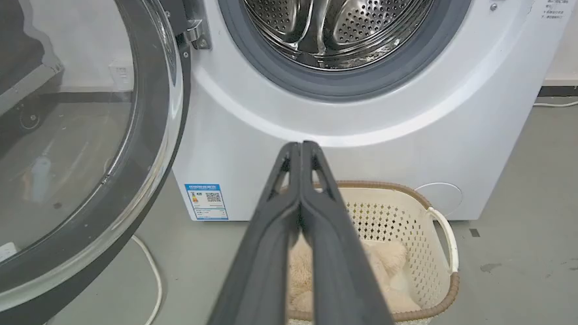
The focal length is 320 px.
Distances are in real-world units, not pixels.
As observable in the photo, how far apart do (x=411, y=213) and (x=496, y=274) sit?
21.6 centimetres

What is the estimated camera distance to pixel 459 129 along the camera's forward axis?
50.3 cm

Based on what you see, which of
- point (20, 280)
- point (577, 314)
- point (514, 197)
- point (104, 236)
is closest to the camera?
point (20, 280)

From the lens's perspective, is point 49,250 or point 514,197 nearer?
point 49,250

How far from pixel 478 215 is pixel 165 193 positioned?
0.718 metres

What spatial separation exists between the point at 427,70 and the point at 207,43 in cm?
32.8

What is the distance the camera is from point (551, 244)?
63.7 centimetres

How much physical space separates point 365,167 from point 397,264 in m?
0.181

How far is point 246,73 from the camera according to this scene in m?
0.486

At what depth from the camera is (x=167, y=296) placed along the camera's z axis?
2.051 ft

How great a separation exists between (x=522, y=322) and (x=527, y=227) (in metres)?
0.225

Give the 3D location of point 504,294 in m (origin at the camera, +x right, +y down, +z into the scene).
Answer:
(0.393, 0.243, 0.573)

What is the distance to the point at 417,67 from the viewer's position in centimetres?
45.8

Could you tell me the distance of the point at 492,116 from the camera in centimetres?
48.2

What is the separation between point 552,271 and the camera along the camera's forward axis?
59.4 centimetres

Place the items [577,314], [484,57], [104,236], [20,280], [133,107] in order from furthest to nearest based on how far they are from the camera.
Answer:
[577,314], [484,57], [133,107], [104,236], [20,280]

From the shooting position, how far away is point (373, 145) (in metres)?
0.537

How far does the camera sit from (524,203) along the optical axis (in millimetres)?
718

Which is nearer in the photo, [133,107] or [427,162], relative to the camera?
[133,107]

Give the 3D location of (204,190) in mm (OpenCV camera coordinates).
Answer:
(-165, 55, 644)

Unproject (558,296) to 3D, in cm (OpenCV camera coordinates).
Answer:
(49.1, 24.7, 55.9)

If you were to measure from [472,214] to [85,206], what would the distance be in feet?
2.189

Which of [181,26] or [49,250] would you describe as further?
[181,26]
